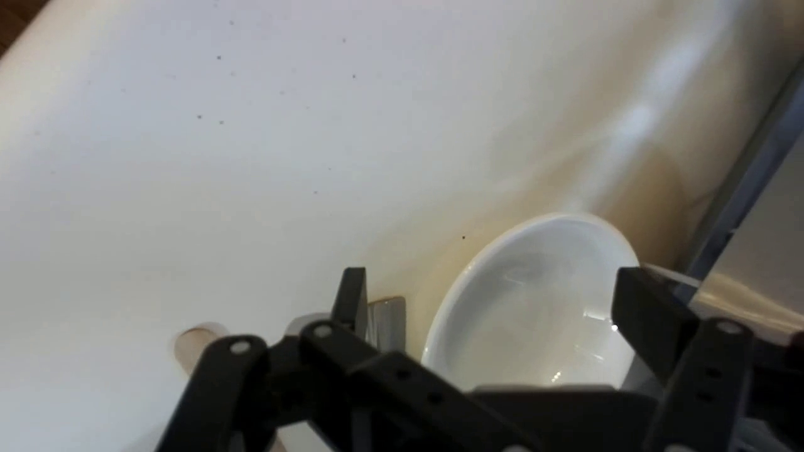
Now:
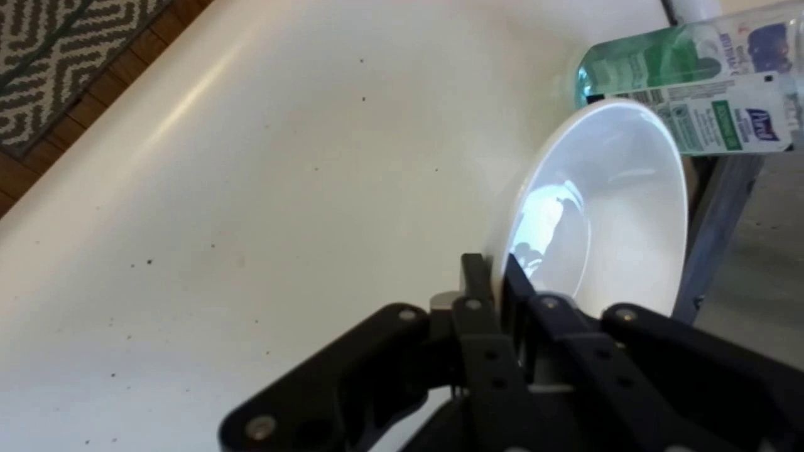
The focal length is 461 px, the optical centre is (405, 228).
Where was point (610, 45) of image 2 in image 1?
out of view
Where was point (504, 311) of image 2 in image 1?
on the gripper
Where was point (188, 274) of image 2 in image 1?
out of view
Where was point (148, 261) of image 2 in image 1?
out of view
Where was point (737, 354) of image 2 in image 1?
on the gripper
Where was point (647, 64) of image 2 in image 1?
out of view
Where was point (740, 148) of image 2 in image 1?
out of view
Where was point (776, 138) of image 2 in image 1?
out of view
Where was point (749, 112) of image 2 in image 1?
out of view
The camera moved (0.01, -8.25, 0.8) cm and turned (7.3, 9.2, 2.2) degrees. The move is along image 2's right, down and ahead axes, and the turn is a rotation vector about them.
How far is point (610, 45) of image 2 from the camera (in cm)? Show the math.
Same point in image 1: out of view, so can't triangulate
Estimated depth ≈ 25.2 cm
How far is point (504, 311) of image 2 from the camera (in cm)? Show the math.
Same point in image 1: it moves with the camera, so can't triangulate
Estimated depth ≈ 14.6 cm
